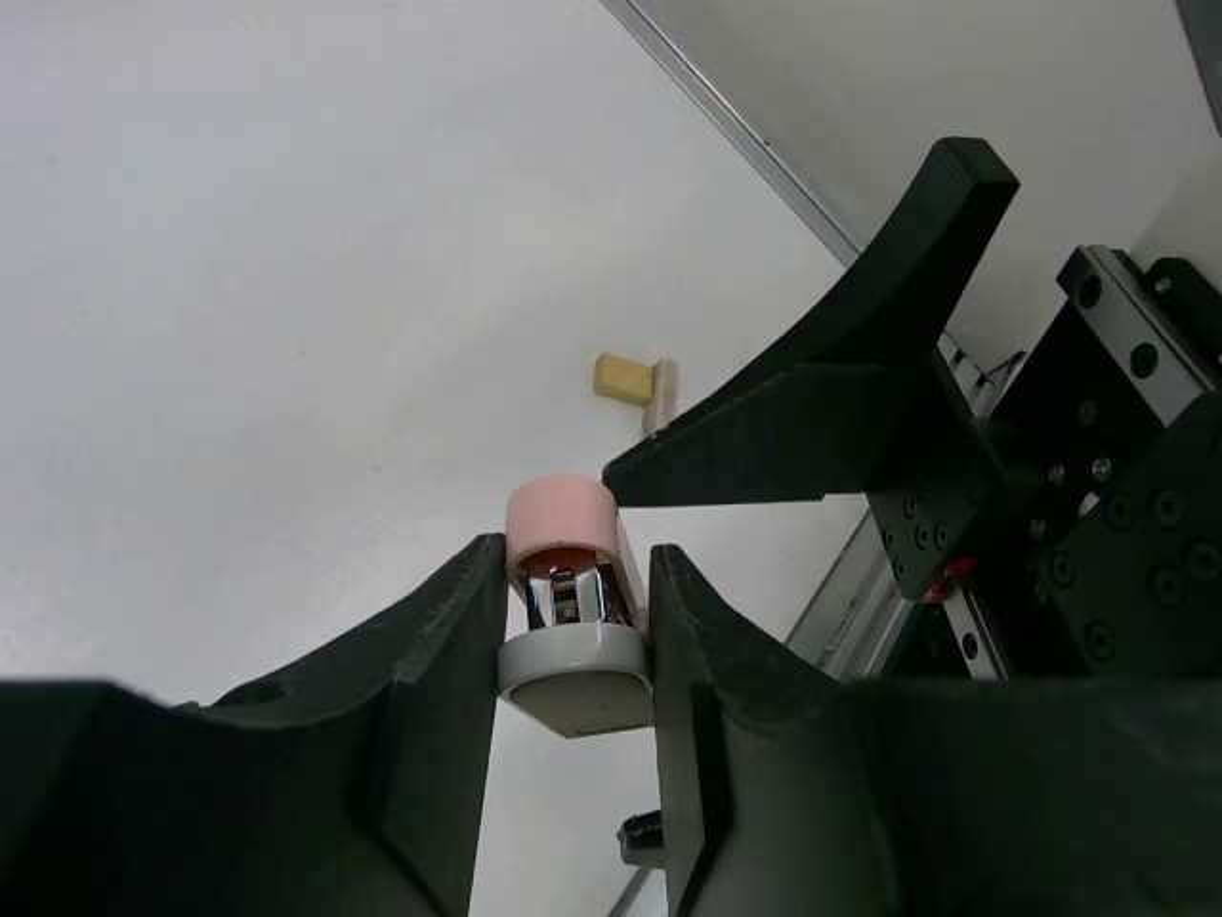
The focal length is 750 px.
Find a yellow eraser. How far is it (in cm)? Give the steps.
Location: (625, 381)
Opposite edges: (595, 371), (652, 387)
Size in pixels = √((652 − 595)² + (387 − 371)²) = 59 px
Physical size ≈ 3.5 cm
Distance = focal length × physical size ÷ size in pixels = 750 × 3.5 ÷ 59 = 44.5 cm
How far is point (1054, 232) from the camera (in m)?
0.607
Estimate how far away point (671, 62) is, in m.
0.593
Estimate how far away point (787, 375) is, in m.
0.179
